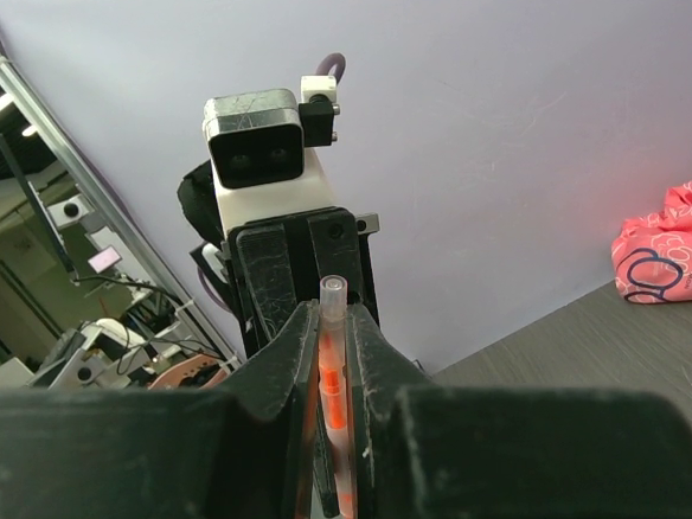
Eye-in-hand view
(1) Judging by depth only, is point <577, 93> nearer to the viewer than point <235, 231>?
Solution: No
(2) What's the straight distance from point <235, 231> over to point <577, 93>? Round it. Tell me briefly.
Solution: I'd say 72 centimetres.
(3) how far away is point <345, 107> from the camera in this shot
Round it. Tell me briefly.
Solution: Close to 75 centimetres.
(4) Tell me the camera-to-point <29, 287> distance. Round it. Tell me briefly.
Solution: About 459 centimetres.
